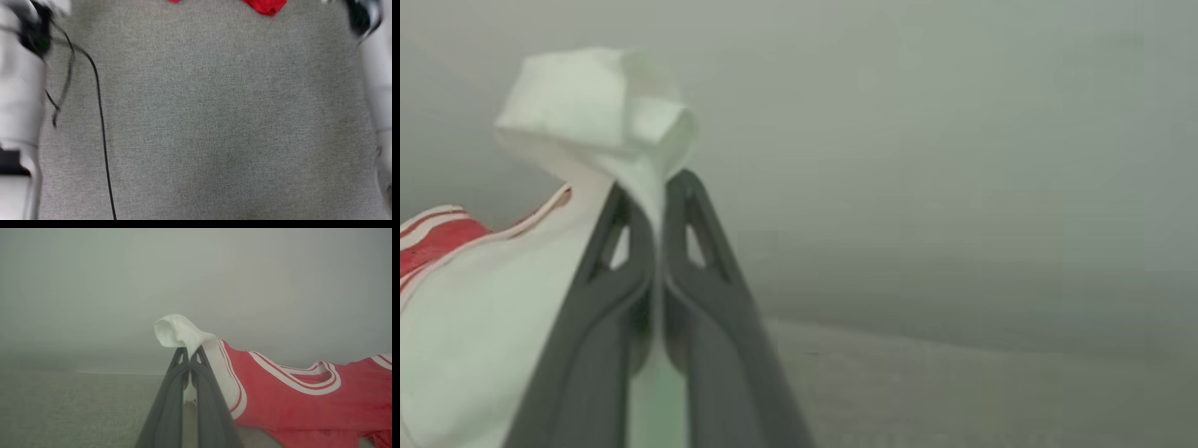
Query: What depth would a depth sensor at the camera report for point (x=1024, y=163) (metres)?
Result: 0.370 m
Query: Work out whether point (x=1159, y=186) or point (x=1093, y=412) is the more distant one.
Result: Point (x=1159, y=186)
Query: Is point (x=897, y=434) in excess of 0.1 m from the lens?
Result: Yes
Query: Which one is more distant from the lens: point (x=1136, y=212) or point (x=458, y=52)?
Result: Point (x=1136, y=212)
